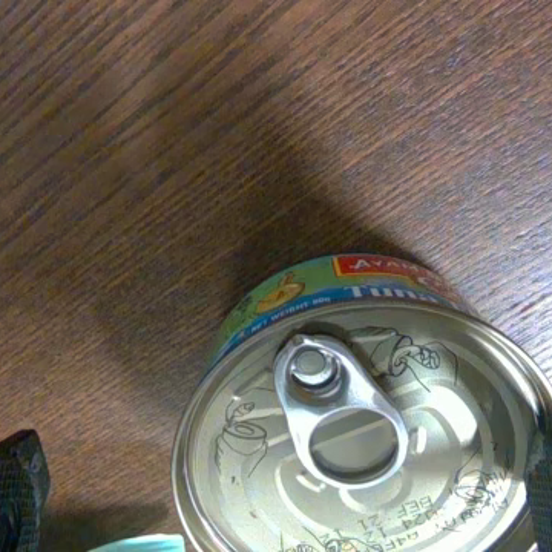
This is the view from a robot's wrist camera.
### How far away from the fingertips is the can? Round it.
2 cm

